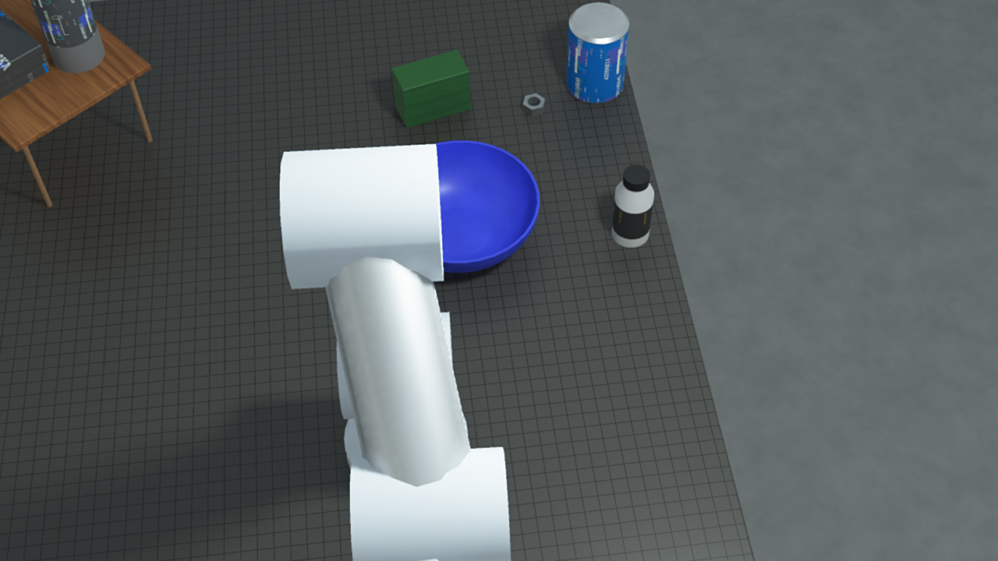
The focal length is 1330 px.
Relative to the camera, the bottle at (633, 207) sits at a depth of 5 ft.
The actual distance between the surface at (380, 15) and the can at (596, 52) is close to 1 ft.
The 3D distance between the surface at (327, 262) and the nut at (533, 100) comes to 3 ft.
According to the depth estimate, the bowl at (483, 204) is 5 ft from the camera.
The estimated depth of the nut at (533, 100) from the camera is 6 ft.
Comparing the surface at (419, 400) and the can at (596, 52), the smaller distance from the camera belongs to the surface at (419, 400).
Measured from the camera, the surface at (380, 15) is 6 ft away.
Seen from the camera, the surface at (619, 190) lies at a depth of 5 ft.
